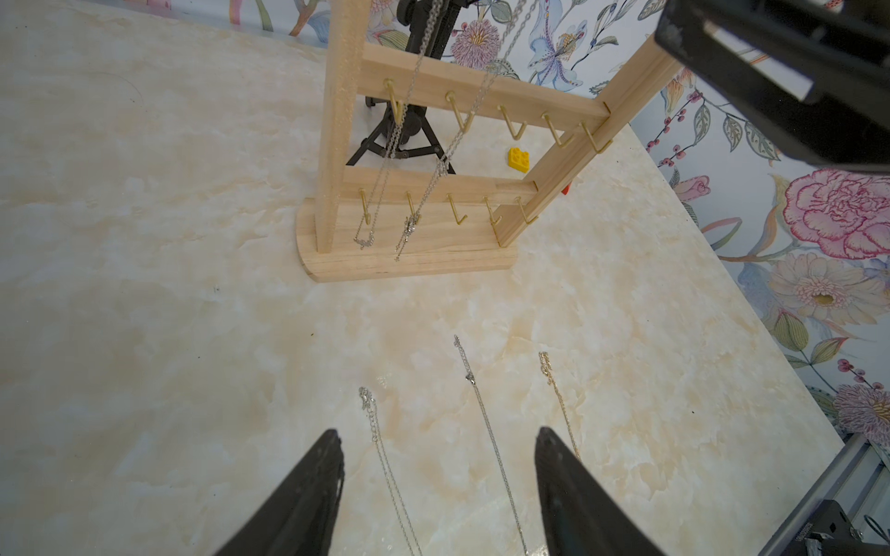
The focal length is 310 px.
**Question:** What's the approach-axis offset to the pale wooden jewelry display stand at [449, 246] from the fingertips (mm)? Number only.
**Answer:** 263

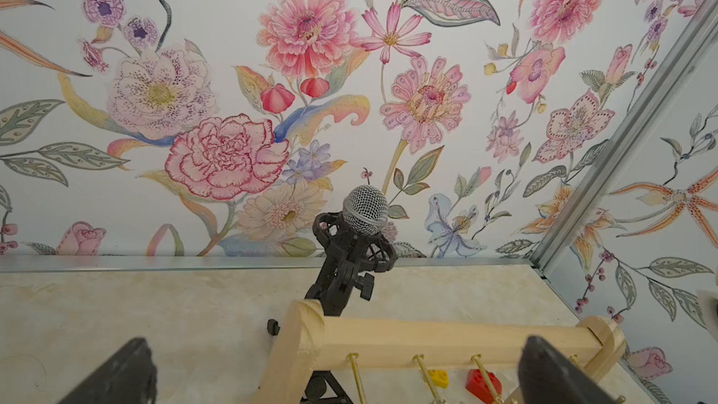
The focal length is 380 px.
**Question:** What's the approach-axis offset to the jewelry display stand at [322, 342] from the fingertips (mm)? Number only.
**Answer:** 59

